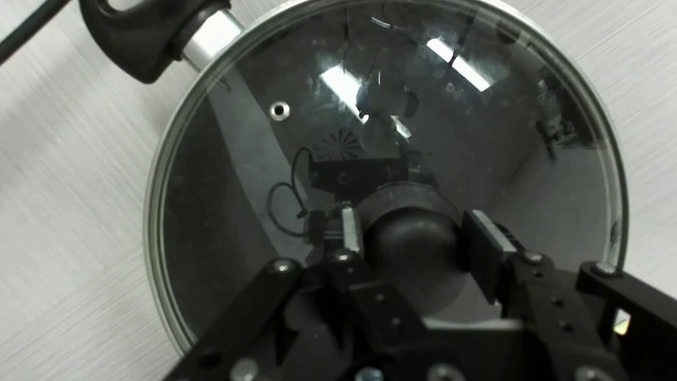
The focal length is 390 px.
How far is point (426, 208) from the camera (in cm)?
16.1
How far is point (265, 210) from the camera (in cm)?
20.7
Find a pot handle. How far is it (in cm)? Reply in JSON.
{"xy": [142, 35], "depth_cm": 19.5}
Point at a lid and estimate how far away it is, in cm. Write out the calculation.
Location: (268, 128)
Edge pixels: (148, 194), (601, 104)
Span in pixels = √((601 - 148)² + (194 - 104)²) = 462 px
Physical span ≈ 24.1 cm
Distance from the camera = focal length · physical span / span in pixels = 390 · 24.1 / 462 = 20.3 cm
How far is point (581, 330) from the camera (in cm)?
8.9
